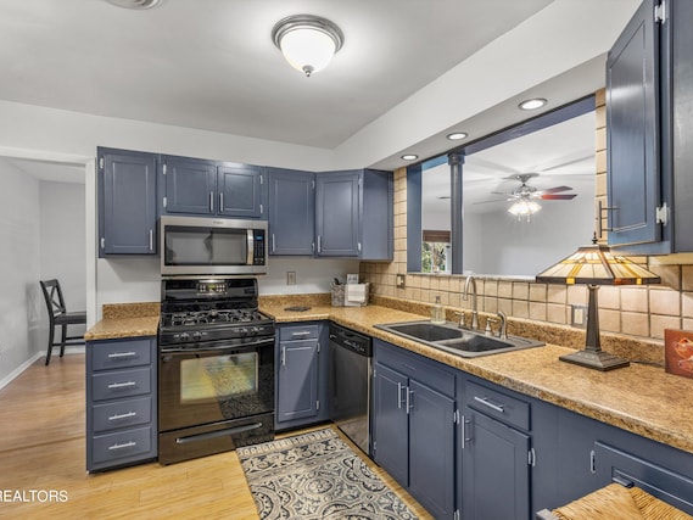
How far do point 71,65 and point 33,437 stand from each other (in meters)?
2.65

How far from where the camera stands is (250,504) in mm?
2013

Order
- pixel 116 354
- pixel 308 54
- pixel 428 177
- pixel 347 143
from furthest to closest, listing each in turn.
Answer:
pixel 428 177
pixel 347 143
pixel 116 354
pixel 308 54

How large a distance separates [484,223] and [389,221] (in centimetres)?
538

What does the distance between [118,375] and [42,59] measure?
188cm

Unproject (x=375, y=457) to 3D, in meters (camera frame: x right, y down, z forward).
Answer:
(0.19, 1.24, 2.32)

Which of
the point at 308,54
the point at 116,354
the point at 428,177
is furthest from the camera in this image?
the point at 428,177

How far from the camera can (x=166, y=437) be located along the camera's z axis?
240cm

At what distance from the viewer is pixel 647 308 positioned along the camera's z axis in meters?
1.52

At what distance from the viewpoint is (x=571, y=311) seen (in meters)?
1.83

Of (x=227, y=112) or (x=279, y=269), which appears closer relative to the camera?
(x=227, y=112)

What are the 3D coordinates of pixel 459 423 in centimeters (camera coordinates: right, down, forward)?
(51, 74, 166)

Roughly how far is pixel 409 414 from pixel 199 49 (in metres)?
2.26

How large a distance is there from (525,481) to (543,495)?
7 centimetres

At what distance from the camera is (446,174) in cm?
447

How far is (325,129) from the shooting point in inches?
124

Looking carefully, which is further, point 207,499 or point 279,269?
point 279,269

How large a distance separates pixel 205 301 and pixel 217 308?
119mm

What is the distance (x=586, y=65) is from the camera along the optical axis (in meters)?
1.51

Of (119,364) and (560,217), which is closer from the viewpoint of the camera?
(119,364)

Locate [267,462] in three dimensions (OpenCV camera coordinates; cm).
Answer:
(-52, 133, 242)

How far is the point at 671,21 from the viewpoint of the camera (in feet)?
3.42

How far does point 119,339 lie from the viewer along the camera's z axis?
2.32 m
